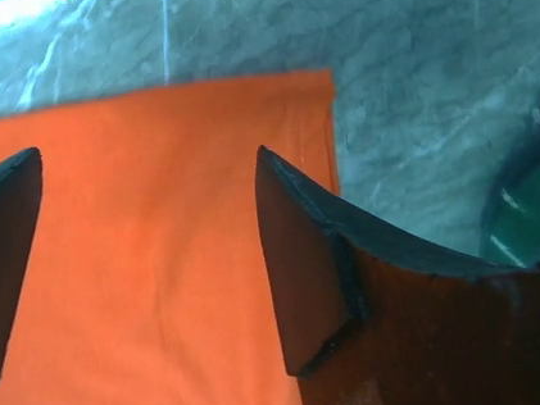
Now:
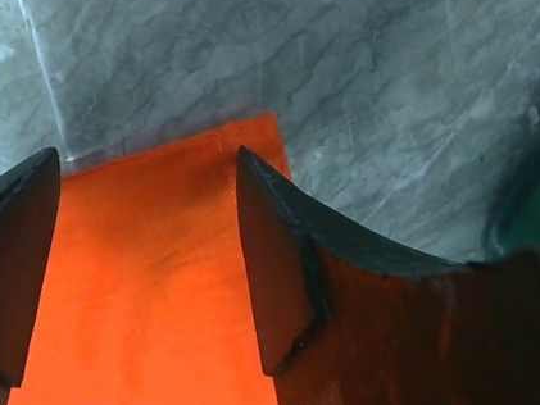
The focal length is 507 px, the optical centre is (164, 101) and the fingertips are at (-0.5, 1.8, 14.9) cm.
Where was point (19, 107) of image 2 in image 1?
[139, 27]
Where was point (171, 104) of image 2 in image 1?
[252, 47]
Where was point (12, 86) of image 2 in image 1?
[138, 9]
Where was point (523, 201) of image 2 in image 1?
[517, 187]
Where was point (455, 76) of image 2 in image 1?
[475, 69]
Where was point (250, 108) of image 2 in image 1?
[311, 62]
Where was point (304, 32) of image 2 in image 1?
[363, 10]
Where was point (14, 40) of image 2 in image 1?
out of view
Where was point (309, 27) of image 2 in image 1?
[367, 7]
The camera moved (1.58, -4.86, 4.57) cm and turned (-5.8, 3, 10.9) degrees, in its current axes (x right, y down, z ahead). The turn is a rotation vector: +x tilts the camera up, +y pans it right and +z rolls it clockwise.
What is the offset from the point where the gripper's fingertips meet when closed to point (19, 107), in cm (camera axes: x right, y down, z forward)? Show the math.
Match in image 1: (139, 27)
Lens distortion: small
Without the rotation = (139, 27) rotated by (5.8, -3, -10.9) degrees = (93, -18)
Parallax in y = -18 - 107 = -125 px
Pixels from centre = -18 - 101 = -119 px
Depth = (focal length · move down - pixels from centre · move ahead) / parallax = (507 · (-4.86) - (-119) · 4.57) / (-125) = (-2464.02 - (-543.83)) / (-125) = -1920.19 / (-125) = 15.4 cm
Right of the camera = (x - centre x) · depth / focal length = (19 - 164) · 15.4 / 507 = -4.4 cm
Down from the camera = (y - centre y) · depth / focal length = (107 - 101) · 15.4 / 507 = 0.2 cm
Offset = (right, down, depth) - fingertips = (-4.4, 0.2, 15.4) - (-0.5, 1.8, 14.9) = (-3.9, -1.6, 0.5) cm
If I closed now, would that point be between the fingertips? no
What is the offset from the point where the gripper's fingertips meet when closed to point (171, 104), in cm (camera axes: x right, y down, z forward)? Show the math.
Match in image 1: (252, 47)
Lens distortion: small
Without the rotation = (252, 47) rotated by (5.8, -3, -10.9) degrees = (210, -18)
Parallax in y = -18 - 104 = -122 px
Pixels from centre = -18 - 101 = -119 px
Depth = (focal length · move down - pixels from centre · move ahead) / parallax = (507 · (-4.86) - (-119) · 4.57) / (-122) = (-2464.02 - (-543.83)) / (-122) = -1920.19 / (-122) = 15.7 cm
Right of the camera = (x - centre x) · depth / focal length = (171 - 164) · 15.7 / 507 = 0.2 cm
Down from the camera = (y - centre y) · depth / focal length = (104 - 101) · 15.7 / 507 = 0.1 cm
Offset = (right, down, depth) - fingertips = (0.2, 0.1, 15.7) - (-0.5, 1.8, 14.9) = (0.7, -1.7, 0.8) cm
If I closed now, would that point be between the fingertips? no
